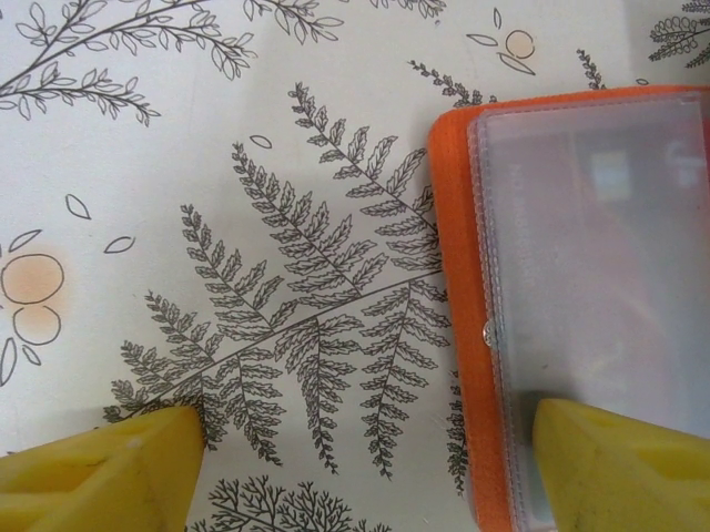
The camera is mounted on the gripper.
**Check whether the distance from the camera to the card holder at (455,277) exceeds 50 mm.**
yes

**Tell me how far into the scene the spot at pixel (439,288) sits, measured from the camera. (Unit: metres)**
Estimated at 0.103 m.

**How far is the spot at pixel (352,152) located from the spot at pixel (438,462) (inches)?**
roughly 3.0 in

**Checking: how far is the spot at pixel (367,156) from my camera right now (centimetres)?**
Depth: 10.2 cm.

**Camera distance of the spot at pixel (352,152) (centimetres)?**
The camera is 10.1 cm from the spot at pixel (352,152).

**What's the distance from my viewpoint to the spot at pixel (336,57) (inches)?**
It's roughly 4.0 in from the lens.

